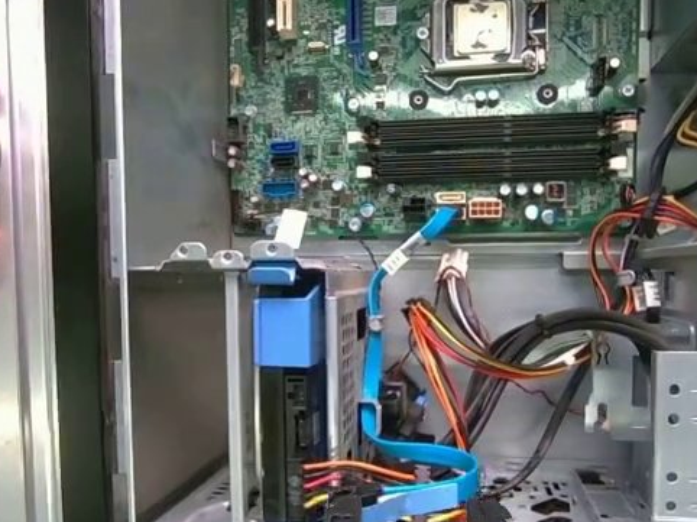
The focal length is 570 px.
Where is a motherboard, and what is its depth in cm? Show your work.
Location: (407, 81)
Endpoints: (230, 93), (636, 93)
Apparent size = 636 - 230 = 406 px
Physical size ≈ 24.9 cm
Distance from the camera = focal length * physical size / apparent size = 570 * 24.9 / 406 = 35.0 cm
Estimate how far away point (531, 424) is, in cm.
36.2
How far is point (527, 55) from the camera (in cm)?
33.8
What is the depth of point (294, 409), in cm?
22.9
